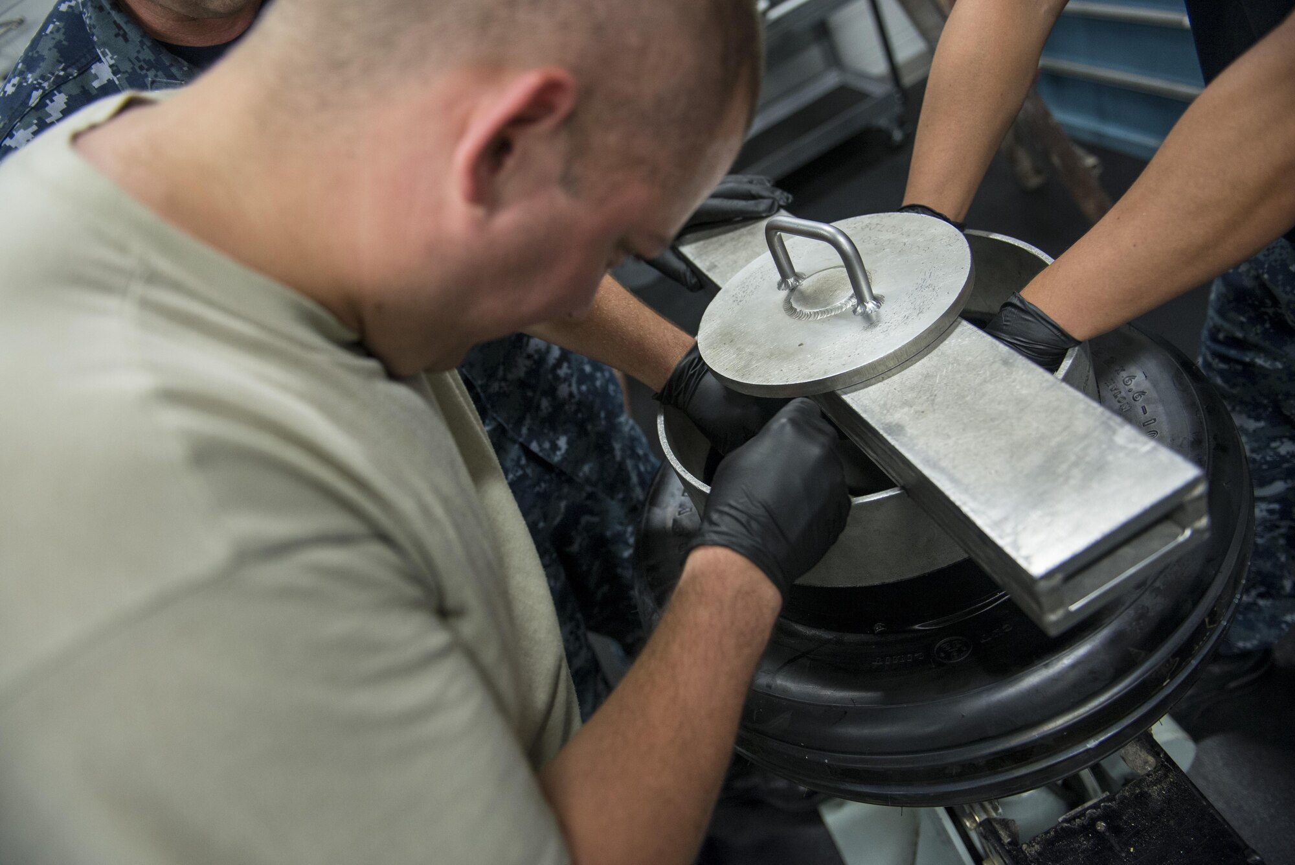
The metal disc with handle @ (836, 302) and the black nitrile glove @ (781, 496) are 0.148 meters apart.
The metal disc with handle has a depth from the camera of 0.731 meters.
In camera coordinates, the black nitrile glove @ (781, 496) has a depth of 0.678 meters.
The camera is separated from pixel (937, 692) by 0.683 meters.
The z-distance from the camera to pixel (109, 681) is 0.454 meters.
The distance separating pixel (937, 692) and pixel (25, 595) is roughly 0.517 meters.
Pixel (1161, 469) has a depth from the camera of 0.556 meters.
